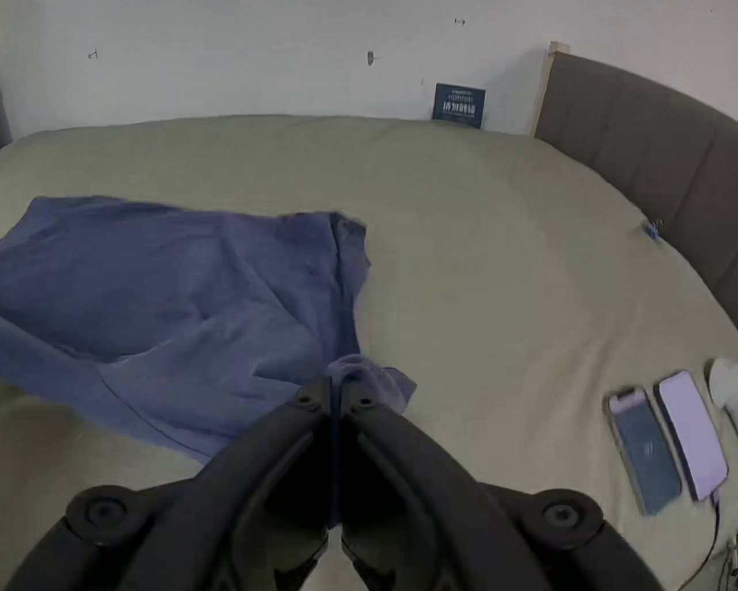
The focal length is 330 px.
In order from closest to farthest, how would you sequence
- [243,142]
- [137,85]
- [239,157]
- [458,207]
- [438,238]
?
[438,238], [458,207], [239,157], [243,142], [137,85]

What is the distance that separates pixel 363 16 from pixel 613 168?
79.9 cm

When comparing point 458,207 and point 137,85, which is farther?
point 137,85

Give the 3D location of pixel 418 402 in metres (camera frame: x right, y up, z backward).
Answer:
(0.044, -0.094, -0.278)

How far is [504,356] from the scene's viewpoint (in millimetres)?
317

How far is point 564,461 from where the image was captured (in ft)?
0.795

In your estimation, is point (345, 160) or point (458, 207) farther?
point (345, 160)

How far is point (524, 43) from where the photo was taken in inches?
30.59

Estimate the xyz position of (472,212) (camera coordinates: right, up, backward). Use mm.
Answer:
(169, 130, -502)

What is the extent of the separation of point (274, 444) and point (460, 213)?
0.479 m

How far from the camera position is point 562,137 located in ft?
2.546

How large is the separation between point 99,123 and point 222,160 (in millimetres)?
793

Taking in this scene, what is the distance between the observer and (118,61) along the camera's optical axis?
662 mm

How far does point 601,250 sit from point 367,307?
0.394 m

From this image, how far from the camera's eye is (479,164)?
65.5cm

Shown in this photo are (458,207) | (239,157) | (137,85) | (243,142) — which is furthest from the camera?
(137,85)

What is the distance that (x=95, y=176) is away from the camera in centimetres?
49.3

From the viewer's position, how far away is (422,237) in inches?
17.29

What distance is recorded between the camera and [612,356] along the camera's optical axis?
0.314 metres

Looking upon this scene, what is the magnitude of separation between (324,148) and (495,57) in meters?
0.697

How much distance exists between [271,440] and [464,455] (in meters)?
0.223

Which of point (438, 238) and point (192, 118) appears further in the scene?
point (192, 118)

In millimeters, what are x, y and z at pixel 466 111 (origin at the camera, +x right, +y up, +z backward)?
(340, 599, -947)
